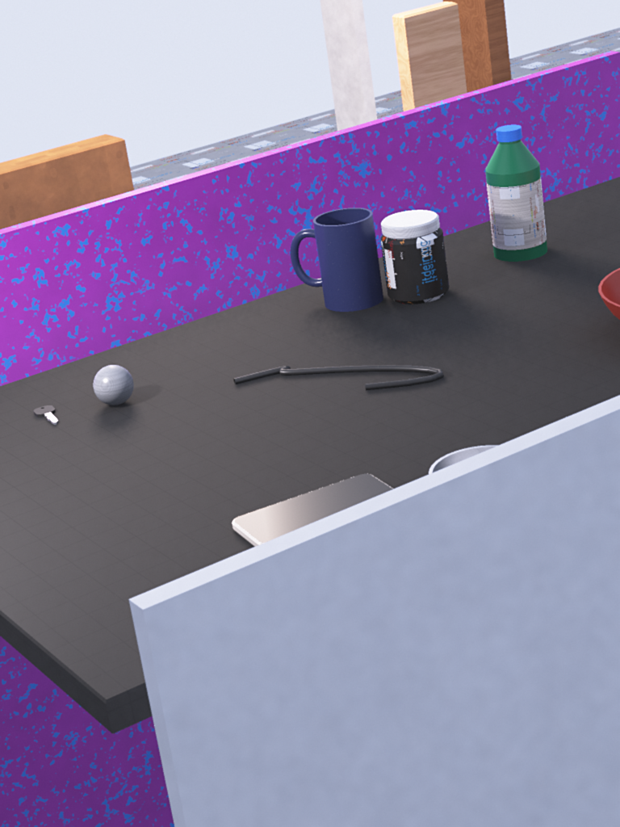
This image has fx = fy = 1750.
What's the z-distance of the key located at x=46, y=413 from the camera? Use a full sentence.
The camera is separated from the key located at x=46, y=413 by 186 cm.

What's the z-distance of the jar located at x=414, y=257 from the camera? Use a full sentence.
The camera is separated from the jar located at x=414, y=257 by 200 cm.

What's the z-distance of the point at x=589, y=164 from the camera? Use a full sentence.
The camera is separated from the point at x=589, y=164 by 264 cm.

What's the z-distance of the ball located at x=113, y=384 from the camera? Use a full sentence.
The camera is separated from the ball located at x=113, y=384 by 183 cm.

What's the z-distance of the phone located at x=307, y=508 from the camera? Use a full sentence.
The camera is separated from the phone located at x=307, y=508 by 154 cm.

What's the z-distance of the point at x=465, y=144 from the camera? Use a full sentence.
The camera is separated from the point at x=465, y=144 by 250 cm.

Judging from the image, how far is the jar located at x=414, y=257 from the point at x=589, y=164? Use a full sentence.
The real-world distance between the jar located at x=414, y=257 and the point at x=589, y=164 is approximately 74 cm.

